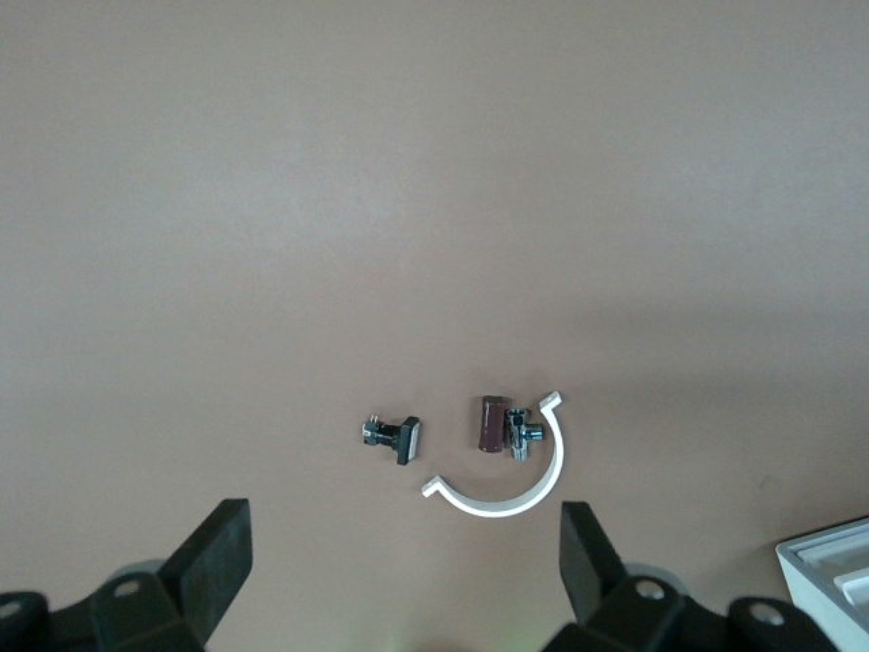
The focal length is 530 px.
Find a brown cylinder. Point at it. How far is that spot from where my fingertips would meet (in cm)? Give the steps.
Where the fingertips would meet: pixel (405, 530), depth ≈ 16.4 cm
Brown cylinder: pixel (496, 406), depth ≈ 59.8 cm
Forward = object depth - fingertip depth = 59.8 - 16.4 = 43.4 cm
Right of the fingertips ≈ 7.5 cm
Down from the fingertips ≈ 2.3 cm
Straight-line distance = √(forward² + right² + down²) = √(43.4² + 7.5² + 2.3²) = 44.1 cm
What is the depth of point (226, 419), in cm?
64.6
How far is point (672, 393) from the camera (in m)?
0.608
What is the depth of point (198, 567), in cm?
11.7
